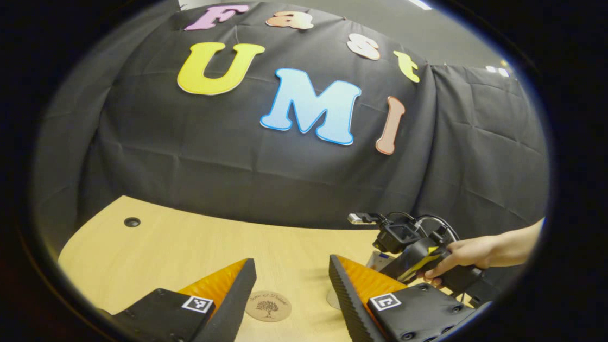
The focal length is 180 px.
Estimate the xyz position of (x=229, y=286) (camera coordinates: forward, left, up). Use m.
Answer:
(0.082, 0.047, -0.086)

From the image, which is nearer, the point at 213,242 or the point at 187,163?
the point at 213,242

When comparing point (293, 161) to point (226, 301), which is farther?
point (293, 161)

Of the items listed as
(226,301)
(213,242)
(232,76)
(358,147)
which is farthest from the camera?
(358,147)

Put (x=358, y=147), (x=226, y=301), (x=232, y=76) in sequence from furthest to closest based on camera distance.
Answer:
(x=358, y=147), (x=232, y=76), (x=226, y=301)

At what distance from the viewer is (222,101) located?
1.911 feet

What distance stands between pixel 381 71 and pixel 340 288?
1.057 metres

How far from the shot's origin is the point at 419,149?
913mm

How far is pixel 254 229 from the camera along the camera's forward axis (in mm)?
591

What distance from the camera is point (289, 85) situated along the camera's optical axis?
0.641 meters

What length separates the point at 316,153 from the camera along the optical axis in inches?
28.67

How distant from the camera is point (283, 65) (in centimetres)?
61.9

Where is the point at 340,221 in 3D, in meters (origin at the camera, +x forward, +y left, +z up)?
(0.848, -0.193, -0.291)

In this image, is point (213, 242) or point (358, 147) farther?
point (358, 147)

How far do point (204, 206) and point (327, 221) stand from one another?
22.98 inches

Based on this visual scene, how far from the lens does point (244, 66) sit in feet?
1.896

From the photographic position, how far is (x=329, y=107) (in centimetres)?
70.5

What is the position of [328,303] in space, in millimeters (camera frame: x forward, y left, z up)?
(309, -71, -372)

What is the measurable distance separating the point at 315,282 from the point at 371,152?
68.4cm

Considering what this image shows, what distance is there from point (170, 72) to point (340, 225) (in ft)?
3.897

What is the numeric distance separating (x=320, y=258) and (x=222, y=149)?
1.909ft

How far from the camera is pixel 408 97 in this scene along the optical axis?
824 mm

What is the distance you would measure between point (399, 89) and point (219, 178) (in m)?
1.077
